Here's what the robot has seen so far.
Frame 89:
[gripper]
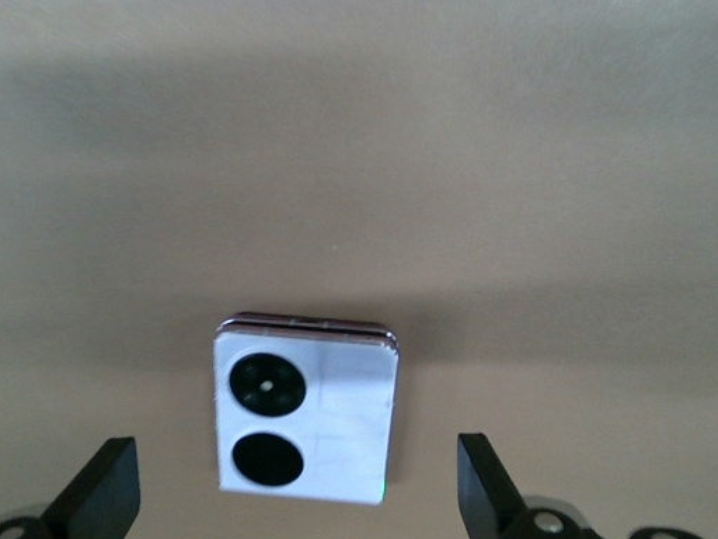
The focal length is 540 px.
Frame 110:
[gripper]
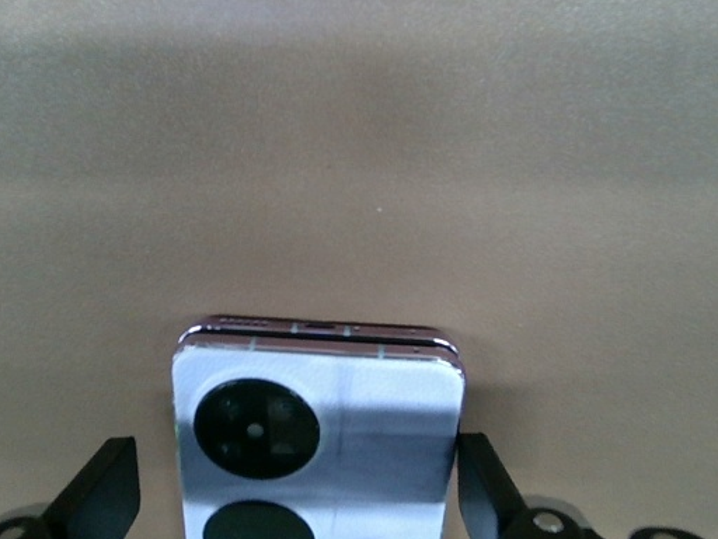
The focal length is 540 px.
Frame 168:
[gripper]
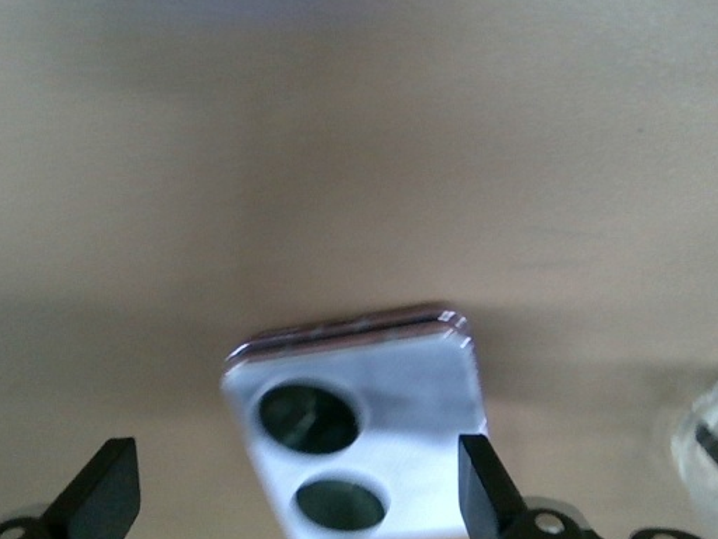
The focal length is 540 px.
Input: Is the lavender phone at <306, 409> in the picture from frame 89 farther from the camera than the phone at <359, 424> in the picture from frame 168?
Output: Yes
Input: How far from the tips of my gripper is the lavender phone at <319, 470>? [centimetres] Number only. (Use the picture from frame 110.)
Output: 2.2
